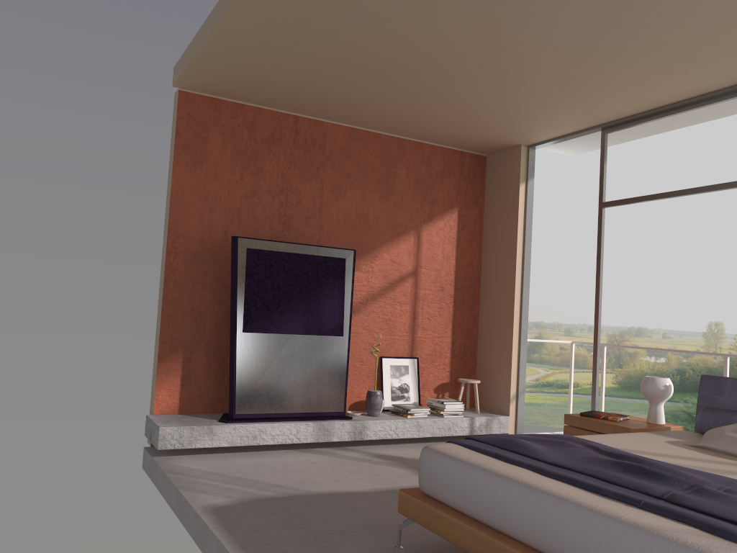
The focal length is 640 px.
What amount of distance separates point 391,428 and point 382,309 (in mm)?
1265

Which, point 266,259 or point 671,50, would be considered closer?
point 671,50

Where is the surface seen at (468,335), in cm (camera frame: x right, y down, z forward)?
(112, 66, 716)

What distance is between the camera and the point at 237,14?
13.8 ft

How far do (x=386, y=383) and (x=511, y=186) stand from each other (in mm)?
2520

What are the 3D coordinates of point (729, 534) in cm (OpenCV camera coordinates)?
(120, 85, 211)

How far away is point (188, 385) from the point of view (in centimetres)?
567

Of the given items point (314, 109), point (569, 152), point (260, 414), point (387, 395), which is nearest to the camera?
point (260, 414)

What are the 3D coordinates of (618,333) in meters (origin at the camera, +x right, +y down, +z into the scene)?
(8.82, 1.99, 22.52)

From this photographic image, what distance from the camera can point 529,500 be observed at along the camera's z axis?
266 centimetres

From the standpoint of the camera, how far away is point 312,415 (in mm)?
5707

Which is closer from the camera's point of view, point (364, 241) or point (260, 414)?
point (260, 414)

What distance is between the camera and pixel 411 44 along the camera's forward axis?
450 centimetres

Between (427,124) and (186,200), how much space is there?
96.7 inches

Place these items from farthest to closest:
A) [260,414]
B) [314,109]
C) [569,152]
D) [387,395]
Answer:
1. [569,152]
2. [387,395]
3. [314,109]
4. [260,414]

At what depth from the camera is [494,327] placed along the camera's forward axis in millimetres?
6999

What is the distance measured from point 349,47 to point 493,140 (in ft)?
8.50

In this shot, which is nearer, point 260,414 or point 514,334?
point 260,414

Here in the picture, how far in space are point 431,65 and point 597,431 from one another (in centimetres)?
299

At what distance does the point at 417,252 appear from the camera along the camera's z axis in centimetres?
686

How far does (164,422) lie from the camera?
17.1 ft

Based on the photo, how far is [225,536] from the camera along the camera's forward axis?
11.3ft

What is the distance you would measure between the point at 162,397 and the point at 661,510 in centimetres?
431
